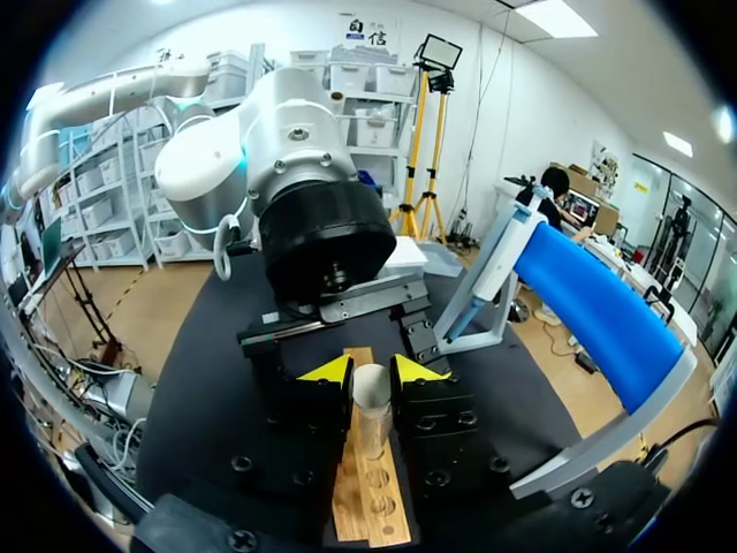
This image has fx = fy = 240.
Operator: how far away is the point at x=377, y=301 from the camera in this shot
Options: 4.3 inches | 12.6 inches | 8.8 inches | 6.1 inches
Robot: 6.1 inches
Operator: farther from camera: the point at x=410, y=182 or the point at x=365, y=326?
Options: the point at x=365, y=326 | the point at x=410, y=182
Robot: the point at x=410, y=182
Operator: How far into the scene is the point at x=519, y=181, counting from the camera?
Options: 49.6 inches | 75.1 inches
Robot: 75.1 inches
